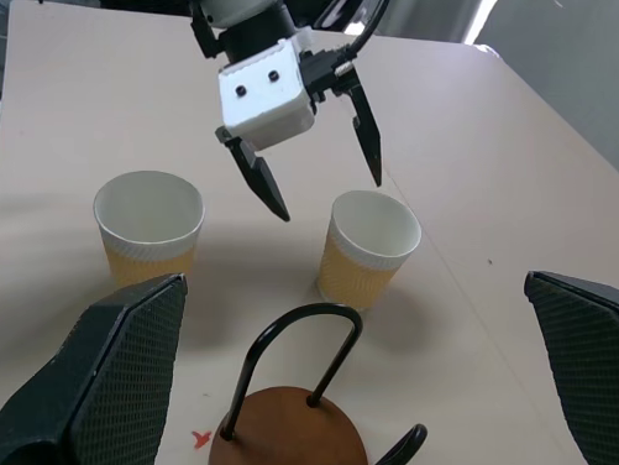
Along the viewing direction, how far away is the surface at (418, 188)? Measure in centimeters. Around 56.2 cm.
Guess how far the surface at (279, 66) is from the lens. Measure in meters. Around 0.256 m.
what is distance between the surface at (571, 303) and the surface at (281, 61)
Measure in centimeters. Around 20.9 cm.
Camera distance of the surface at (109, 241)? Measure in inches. Around 12.5 in.
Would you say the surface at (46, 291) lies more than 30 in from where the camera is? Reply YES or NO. NO.
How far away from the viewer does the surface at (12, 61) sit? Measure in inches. Around 21.4 in.
